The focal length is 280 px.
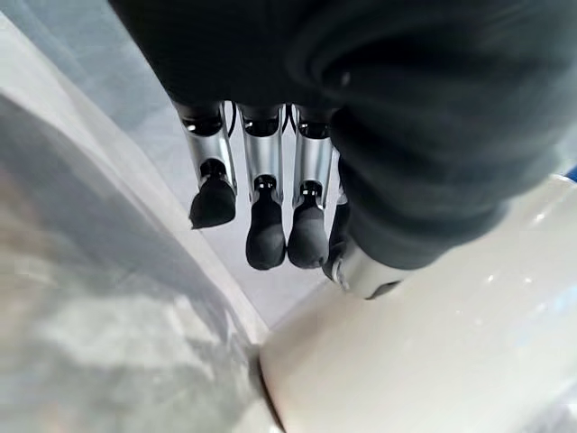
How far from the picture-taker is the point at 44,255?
0.063 meters

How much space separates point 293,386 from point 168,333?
0.262 feet

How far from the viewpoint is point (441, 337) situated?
0.104 metres

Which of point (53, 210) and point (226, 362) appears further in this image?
point (226, 362)

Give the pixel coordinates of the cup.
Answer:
(432,353)

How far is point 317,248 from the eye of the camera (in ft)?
0.429

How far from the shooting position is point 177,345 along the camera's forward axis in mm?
95

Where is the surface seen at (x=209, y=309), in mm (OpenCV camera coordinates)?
(-44, 39, 147)

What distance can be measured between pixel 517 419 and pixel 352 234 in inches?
5.16

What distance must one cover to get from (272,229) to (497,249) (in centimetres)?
9.5

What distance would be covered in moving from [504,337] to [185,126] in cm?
14.9

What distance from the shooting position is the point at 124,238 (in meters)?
0.103

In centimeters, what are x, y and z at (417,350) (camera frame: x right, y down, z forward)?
(4.7, 4.4, 10.9)

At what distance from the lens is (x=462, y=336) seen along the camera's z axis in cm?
10.1

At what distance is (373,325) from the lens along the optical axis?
13.8cm

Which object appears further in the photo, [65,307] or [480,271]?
[480,271]

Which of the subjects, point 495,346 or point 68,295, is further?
point 495,346

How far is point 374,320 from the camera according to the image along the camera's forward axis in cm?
13.9
